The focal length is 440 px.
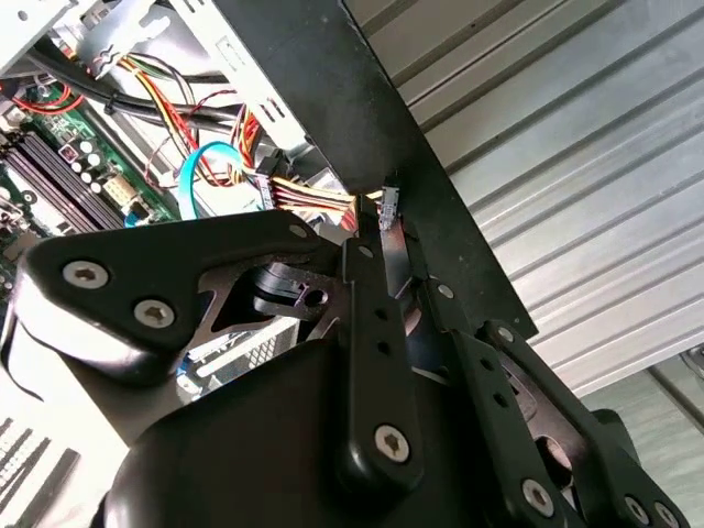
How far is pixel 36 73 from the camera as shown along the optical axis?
266 millimetres

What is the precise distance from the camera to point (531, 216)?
368 millimetres

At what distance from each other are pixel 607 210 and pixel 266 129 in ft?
1.057

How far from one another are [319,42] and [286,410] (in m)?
0.123

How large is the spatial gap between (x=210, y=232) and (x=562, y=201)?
1.123 ft

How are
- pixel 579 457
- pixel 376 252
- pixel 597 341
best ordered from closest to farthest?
pixel 579 457 → pixel 376 252 → pixel 597 341

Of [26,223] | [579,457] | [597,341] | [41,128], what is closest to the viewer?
[579,457]

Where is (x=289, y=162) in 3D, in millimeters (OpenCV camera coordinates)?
(-24, -39, 171)

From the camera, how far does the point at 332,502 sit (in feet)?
0.198

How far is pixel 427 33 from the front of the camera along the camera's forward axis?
0.990 ft

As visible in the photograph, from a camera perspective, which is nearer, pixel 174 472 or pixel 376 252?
pixel 174 472

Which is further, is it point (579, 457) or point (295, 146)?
point (295, 146)

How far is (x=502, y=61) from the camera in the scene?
0.311 metres

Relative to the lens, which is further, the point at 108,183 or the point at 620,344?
the point at 620,344

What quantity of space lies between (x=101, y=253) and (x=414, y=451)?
6.2 cm

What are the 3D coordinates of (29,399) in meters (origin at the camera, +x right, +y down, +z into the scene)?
(-0.056, 0.024, 0.075)

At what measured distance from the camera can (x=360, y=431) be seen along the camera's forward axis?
64 mm

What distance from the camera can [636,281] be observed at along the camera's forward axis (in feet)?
1.314

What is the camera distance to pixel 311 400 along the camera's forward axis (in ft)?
0.243

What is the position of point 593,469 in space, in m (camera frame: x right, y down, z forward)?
(0.049, 0.042, 0.088)

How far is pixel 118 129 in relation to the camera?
319mm

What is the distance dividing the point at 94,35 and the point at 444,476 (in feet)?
0.945

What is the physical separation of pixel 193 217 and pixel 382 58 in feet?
0.653
